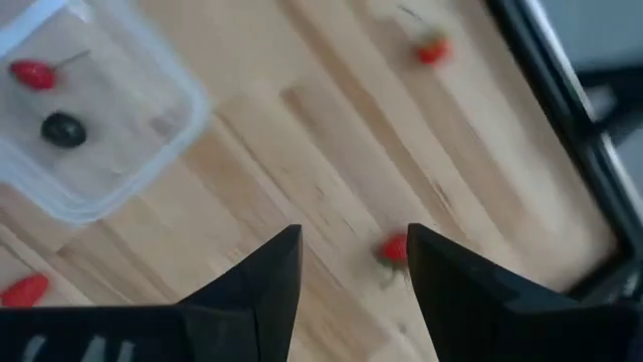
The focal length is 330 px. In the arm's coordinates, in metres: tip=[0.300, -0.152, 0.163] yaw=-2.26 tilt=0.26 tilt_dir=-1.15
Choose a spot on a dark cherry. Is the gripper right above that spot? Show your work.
Dark cherry: at (63, 131)
Spot straight below the gripper: (316, 178)
Gap right in the image ≈ -0.178 m
Gap up in the image ≈ 0.038 m
Image right, in the arm's axes = (cos(yaw), sin(yaw)) = (cos(-2.26), sin(-2.26)) = (-0.636, -0.772)
Image up, in the arm's axes = (-sin(yaw), cos(yaw)) = (0.772, -0.636)
Move = gap right · image right + gap up · image up = -0.178 · (-0.636, -0.772) + 0.038 · (0.772, -0.636) = (0.143, 0.113) m
Target = tip + move = (0.300, -0.152) + (0.143, 0.113) = (0.443, -0.039) m
Length of the move = √(0.143² + 0.113²) = 0.182 m
Lined up (within 0.02 m)? 0.182 ≥ 0.02, so no
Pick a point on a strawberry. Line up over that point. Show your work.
Strawberry: at (23, 295)
Spot straight below the gripper: (316, 178)
Gap right in the image ≈ -0.221 m
Gap up in the image ≈ -0.082 m
Image right, in the arm's axes = (cos(yaw), sin(yaw)) = (cos(-2.26), sin(-2.26)) = (-0.636, -0.772)
Image up, in the arm's axes = (-sin(yaw), cos(yaw)) = (0.772, -0.636)
Move = gap right · image right + gap up · image up = -0.221 · (-0.636, -0.772) + (-0.082) · (0.772, -0.636) = (0.077, 0.223) m
Target = tip + move = (0.300, -0.152) + (0.077, 0.223) = (0.377, 0.071) m
Length of the move = √(0.077² + 0.223²) = 0.236 m
Lined up before the move (within 0.02 m)? 0.236 ≥ 0.02, so no
